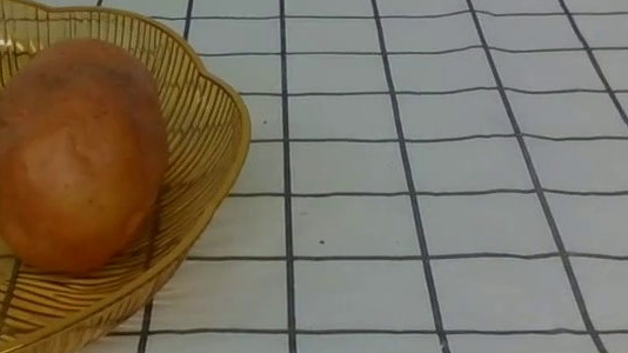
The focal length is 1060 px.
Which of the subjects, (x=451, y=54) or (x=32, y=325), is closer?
(x=32, y=325)

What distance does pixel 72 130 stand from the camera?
33.3 cm

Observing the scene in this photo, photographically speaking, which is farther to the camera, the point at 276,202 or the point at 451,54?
the point at 451,54

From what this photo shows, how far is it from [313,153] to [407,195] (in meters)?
0.048

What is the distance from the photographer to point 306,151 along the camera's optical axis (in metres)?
0.439

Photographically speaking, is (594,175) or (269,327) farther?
(594,175)

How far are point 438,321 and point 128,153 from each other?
115 millimetres

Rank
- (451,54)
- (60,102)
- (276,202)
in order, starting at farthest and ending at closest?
1. (451,54)
2. (276,202)
3. (60,102)

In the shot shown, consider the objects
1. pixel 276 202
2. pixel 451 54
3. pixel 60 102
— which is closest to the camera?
pixel 60 102

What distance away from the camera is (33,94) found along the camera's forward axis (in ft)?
1.130

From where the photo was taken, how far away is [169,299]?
0.357 metres

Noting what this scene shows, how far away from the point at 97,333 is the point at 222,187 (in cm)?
6.7

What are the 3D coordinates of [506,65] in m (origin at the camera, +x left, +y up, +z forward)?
(-0.090, 0.052, 0.510)

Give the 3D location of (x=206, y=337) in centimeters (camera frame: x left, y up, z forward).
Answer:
(3.5, -5.2, 34.2)

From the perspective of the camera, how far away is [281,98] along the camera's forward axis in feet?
1.573

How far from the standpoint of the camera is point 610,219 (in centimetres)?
40.5

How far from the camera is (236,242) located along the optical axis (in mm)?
385

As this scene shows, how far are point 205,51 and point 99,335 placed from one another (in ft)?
0.770

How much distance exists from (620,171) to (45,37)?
0.243 m

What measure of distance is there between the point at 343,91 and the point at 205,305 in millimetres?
162

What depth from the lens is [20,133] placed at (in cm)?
33.5

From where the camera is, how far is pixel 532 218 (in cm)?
40.3

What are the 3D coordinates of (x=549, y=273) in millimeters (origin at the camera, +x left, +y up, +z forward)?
(-81, -34, 375)
